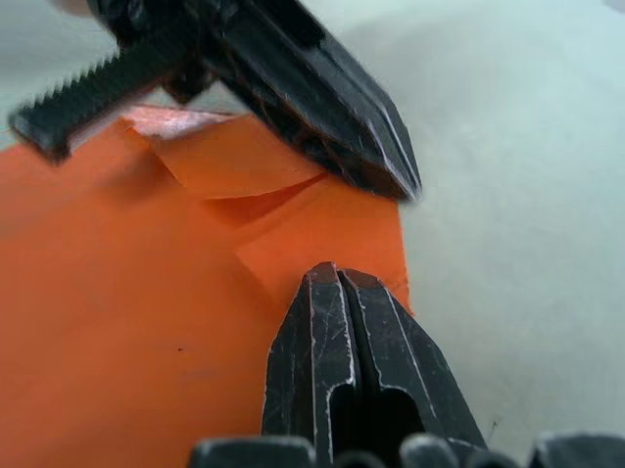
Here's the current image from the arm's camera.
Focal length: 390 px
depth of the surface at (93, 106)
No need to be exact.
Answer: 95mm
depth of the surface at (28, 119)
No need to be exact.
Answer: 88mm
depth of the surface at (469, 216)
No need to be exact.
Answer: 118mm
depth of the surface at (582, 411)
No need to be exact.
Answer: 86mm
depth of the surface at (216, 281)
No need to be exact.
Answer: 102mm
depth of the surface at (485, 409)
No need to be exact.
Answer: 85mm
